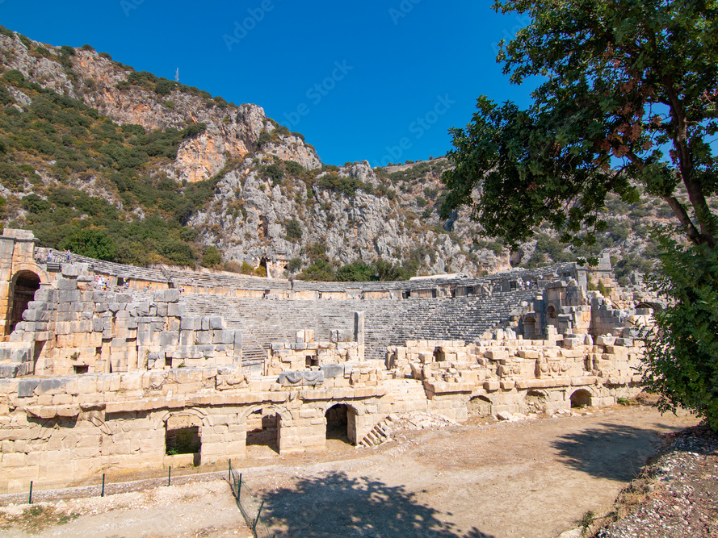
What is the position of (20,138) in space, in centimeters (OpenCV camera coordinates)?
(-3398, -1314, 3866)

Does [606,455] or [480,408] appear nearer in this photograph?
[606,455]

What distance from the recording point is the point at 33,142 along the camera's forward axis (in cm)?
3930

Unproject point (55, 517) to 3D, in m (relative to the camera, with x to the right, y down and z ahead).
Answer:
(-4.60, 3.76, 5.84)

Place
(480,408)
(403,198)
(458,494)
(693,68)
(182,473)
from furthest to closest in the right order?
1. (403,198)
2. (480,408)
3. (182,473)
4. (458,494)
5. (693,68)

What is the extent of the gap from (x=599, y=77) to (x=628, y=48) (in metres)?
0.45

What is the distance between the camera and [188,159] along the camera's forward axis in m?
52.7

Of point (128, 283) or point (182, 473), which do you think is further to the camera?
point (128, 283)

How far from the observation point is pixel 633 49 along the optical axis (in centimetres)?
519

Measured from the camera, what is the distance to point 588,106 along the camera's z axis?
207 inches

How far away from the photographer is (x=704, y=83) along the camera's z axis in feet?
16.9

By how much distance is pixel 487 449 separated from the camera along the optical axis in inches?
330

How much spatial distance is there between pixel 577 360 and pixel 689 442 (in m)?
7.75

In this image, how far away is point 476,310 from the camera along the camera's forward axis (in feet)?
76.1

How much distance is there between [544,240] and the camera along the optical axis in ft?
198

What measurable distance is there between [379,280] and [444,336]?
21705mm

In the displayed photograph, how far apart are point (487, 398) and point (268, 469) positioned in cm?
605

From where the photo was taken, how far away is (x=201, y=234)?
4458 cm

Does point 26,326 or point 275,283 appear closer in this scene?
point 26,326

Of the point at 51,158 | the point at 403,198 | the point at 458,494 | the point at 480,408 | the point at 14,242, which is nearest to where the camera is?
the point at 458,494

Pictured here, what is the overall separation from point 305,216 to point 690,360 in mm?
48934

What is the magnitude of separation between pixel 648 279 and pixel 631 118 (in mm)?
2188

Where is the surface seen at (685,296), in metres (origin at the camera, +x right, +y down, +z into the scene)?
(3.88, 0.33, 4.73)
